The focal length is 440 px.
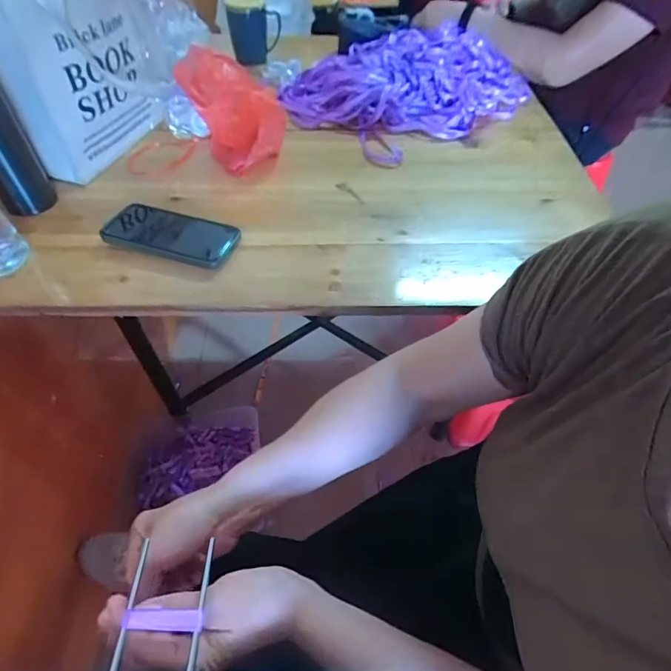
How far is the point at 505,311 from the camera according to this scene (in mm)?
318

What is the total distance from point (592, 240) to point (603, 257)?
0.62 inches

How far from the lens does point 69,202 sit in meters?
0.631

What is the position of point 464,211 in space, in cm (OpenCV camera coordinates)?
(18.6, -17.8, 63.0)

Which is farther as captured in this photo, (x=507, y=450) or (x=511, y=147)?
(x=511, y=147)

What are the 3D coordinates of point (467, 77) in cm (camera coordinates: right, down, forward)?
(23.7, -46.3, 78.8)

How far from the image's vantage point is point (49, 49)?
21.56 inches

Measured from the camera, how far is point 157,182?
66.0 cm

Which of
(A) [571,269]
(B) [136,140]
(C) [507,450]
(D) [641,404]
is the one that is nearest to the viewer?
(D) [641,404]

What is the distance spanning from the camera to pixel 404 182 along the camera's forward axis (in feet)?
2.171

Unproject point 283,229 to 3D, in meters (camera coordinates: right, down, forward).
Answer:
(-0.070, -0.143, 0.590)

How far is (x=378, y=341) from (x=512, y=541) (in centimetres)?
84.3

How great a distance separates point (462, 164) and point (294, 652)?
2.201ft

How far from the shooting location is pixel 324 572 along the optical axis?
0.464 metres

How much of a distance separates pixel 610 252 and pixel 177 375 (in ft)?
4.259

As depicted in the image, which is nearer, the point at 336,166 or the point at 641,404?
the point at 641,404

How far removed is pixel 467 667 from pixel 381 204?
53.2 centimetres

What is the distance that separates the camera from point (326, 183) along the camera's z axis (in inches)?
26.12

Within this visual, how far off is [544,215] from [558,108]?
56.0 cm

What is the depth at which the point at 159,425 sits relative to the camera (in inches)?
46.07

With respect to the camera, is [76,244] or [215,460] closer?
[76,244]

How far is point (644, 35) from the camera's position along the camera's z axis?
0.960m

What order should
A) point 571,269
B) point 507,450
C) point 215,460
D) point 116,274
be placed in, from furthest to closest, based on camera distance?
point 215,460 → point 116,274 → point 507,450 → point 571,269
